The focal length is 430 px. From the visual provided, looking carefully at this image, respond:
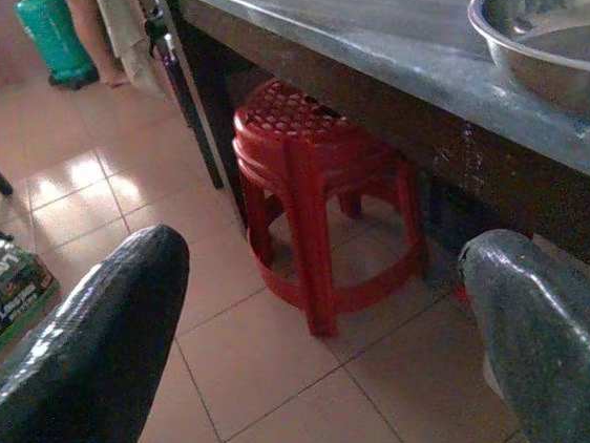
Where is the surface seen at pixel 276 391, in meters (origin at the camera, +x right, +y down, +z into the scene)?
(-0.038, 0.340, 0.851)

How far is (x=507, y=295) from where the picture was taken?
8.0 centimetres

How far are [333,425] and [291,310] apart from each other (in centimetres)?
27.3

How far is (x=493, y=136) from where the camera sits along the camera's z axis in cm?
20.8

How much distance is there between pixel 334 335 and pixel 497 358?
84.1cm

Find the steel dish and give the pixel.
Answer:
(566, 49)

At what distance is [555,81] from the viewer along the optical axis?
0.515 ft

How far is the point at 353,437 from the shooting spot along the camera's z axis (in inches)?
30.22

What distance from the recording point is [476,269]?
93mm

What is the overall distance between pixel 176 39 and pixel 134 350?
798 mm

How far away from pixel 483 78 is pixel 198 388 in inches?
33.79

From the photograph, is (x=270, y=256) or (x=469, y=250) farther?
(x=270, y=256)

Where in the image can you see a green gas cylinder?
[46,28]

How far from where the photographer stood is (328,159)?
63.6 cm

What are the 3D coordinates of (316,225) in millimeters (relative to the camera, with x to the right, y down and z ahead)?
(34, 5, 705)

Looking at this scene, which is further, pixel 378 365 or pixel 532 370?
pixel 378 365

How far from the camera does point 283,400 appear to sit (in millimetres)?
835

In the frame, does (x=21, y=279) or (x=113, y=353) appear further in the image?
(x=21, y=279)

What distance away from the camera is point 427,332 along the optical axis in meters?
0.872
